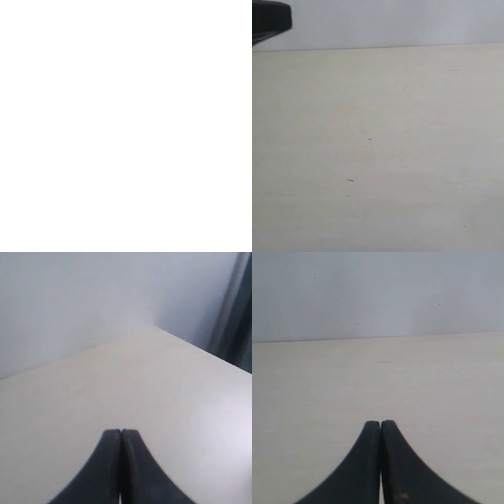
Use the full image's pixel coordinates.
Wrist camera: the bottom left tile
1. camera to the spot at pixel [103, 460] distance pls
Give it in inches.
3.6
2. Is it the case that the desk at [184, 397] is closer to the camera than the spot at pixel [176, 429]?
nope
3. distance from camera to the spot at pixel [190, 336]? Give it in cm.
138.8
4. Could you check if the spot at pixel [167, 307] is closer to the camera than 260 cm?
yep
